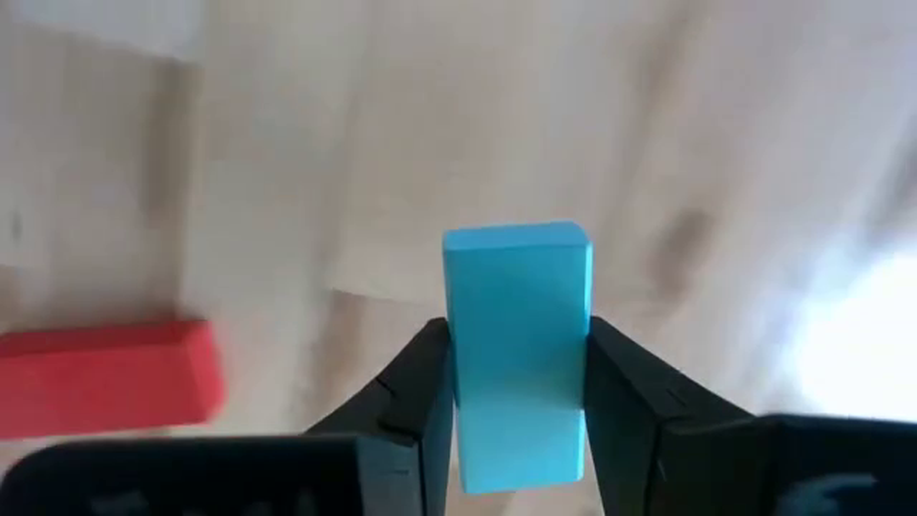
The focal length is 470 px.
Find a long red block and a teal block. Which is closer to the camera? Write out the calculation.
Long red block: pixel (122, 377), depth: about 13.4 cm
Teal block: pixel (517, 267), depth: about 8.7 cm
Comparison: 8.7 < 13.4
Closer: teal block
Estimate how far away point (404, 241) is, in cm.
14.4
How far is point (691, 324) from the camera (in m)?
0.169
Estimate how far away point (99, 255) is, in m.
0.134
